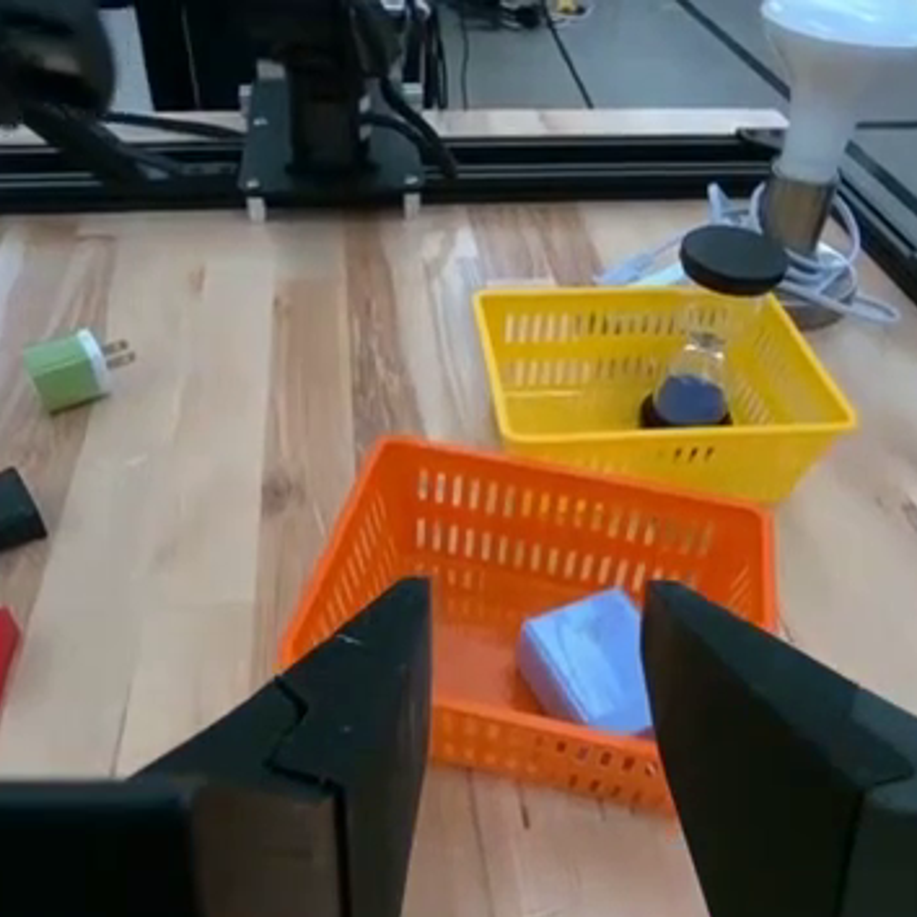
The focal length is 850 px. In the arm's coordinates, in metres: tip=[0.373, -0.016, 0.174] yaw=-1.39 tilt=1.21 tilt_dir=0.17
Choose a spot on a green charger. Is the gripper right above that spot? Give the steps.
Green charger: at (76, 369)
Spot straight below the gripper: below the picture
Gap right in the picture ≈ -0.195 m
Gap up in the picture ≈ 0.274 m
Picture right, in the arm's axes = (cos(yaw), sin(yaw)) = (cos(-1.39), sin(-1.39)) = (0.180, -0.984)
Picture up, in the arm's axes = (-sin(yaw), cos(yaw)) = (0.984, 0.180)
Move = gap right × picture right + gap up × picture up = -0.195 × (0.180, -0.984) + 0.274 × (0.984, 0.180) = (0.235, 0.241) m
Goal = tip + move = (0.373, -0.016) + (0.235, 0.241) = (0.608, 0.225) m
Distance to move = √(0.235² + 0.241²) = 0.337 m
Lined up (within 0.02 m)? 0.337 ≥ 0.02, so no
